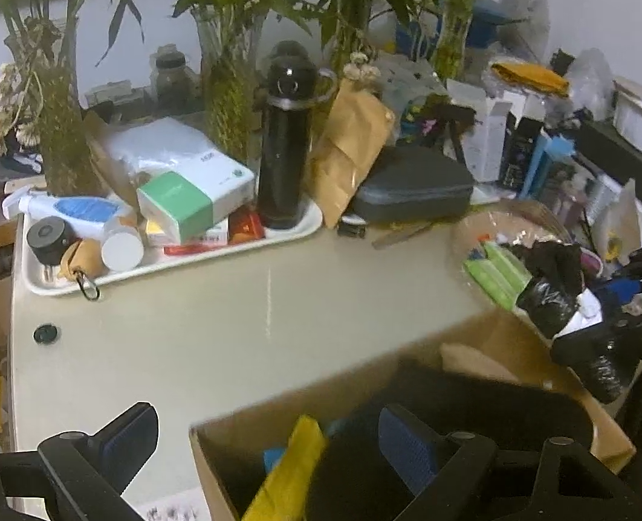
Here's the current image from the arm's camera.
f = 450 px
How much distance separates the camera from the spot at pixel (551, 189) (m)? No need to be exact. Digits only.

0.73

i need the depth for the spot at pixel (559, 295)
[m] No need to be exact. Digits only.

0.23

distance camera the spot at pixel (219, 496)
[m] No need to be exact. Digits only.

0.20

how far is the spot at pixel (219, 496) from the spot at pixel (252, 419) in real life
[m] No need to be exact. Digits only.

0.06

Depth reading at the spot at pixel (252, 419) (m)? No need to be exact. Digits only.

0.25

